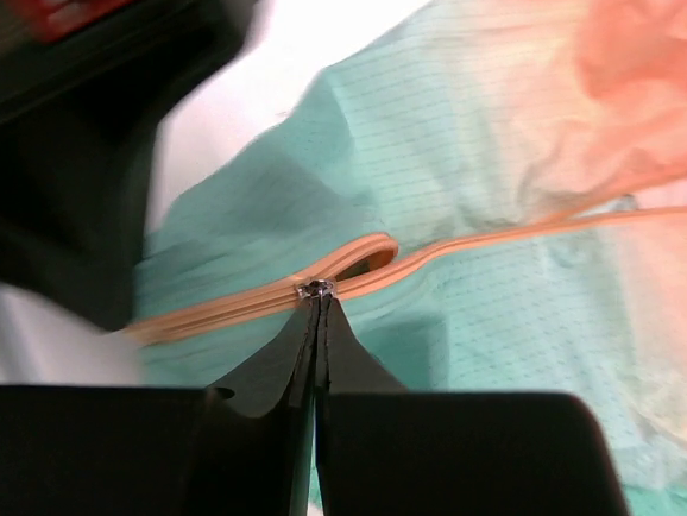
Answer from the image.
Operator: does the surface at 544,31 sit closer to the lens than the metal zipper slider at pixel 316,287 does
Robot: No
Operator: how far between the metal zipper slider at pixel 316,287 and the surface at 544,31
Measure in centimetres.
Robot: About 30.0 centimetres
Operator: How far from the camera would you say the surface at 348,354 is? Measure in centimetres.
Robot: About 9.6 centimetres
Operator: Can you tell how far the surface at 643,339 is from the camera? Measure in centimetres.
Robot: About 30.0 centimetres
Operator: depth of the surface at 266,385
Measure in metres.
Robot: About 0.079 metres
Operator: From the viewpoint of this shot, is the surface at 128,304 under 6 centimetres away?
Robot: No
